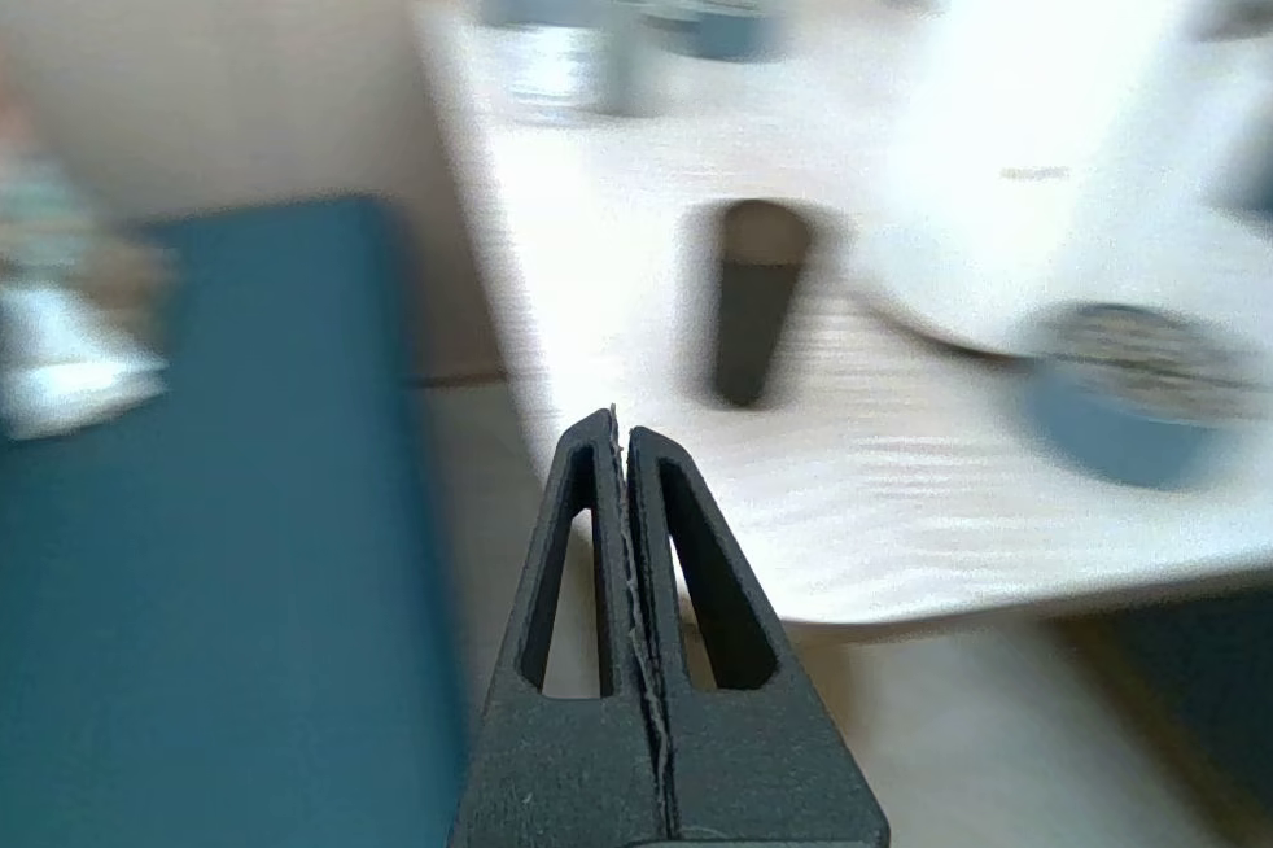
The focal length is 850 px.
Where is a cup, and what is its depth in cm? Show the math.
Pixel: (751, 301)
Endpoints: (758, 400), (766, 200)
Size in the image = √((766 - 758)² + (400 - 200)²) = 200 px
Actual size ≈ 12.2 cm
Distance from the camera = focal length · actual size / size in the image = 850 · 12.2 / 200 = 51.9 cm
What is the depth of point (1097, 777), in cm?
111.8
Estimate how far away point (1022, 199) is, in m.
0.50
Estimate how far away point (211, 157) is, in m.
1.38
